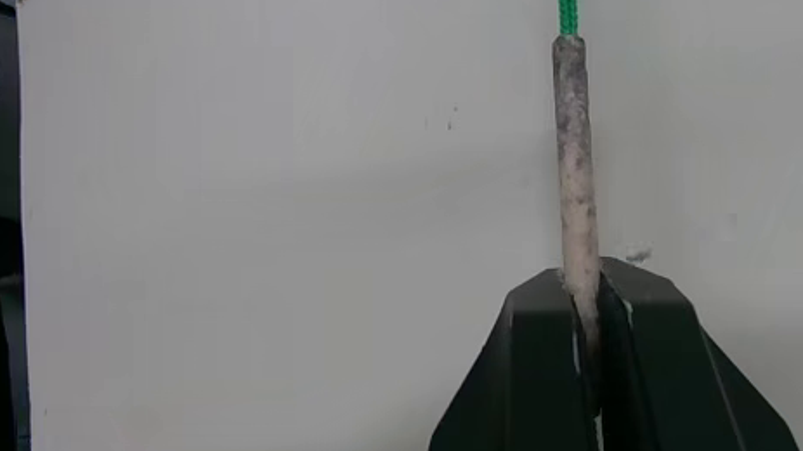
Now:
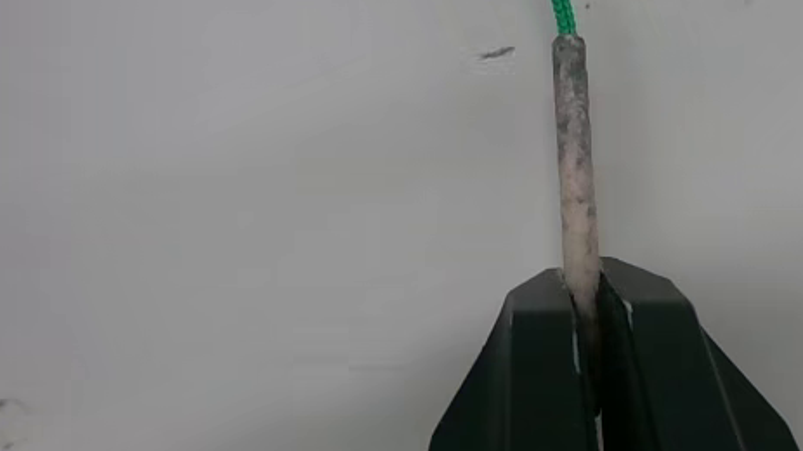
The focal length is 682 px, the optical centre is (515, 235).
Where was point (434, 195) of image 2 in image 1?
hidden
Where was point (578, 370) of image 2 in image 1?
on the gripper
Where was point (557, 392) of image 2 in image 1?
on the gripper
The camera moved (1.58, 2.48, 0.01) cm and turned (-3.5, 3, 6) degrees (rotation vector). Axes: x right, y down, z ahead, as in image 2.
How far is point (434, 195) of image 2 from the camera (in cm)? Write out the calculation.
Match in image 1: hidden, so can't triangulate
Depth ~ 10.7 cm
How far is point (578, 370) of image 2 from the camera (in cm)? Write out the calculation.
Match in image 1: it moves with the camera, so can't triangulate
Depth ~ 7.0 cm
